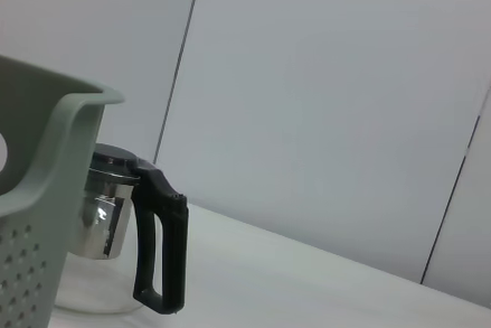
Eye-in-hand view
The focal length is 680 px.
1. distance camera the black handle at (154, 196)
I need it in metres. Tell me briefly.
Seen from the camera, the black handle at (154, 196) lies at a depth of 0.498 metres.
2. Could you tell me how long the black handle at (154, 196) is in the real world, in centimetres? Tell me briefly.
The physical length of the black handle at (154, 196) comes to roughly 10.7 centimetres.
